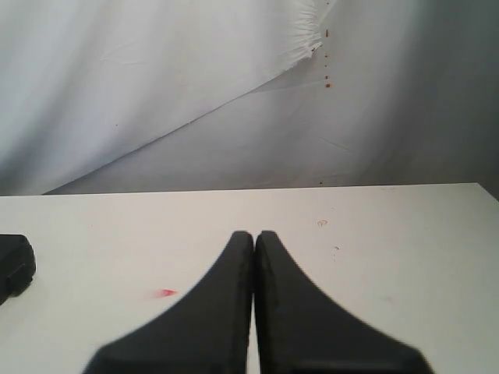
Input: Please report the distance between the lens and the case at (15, 269).
a. 427 millimetres
b. 300 millimetres
Output: a
Input: quick check: the case at (15, 269) left or right of the tool tip
a. right
b. left
Output: b
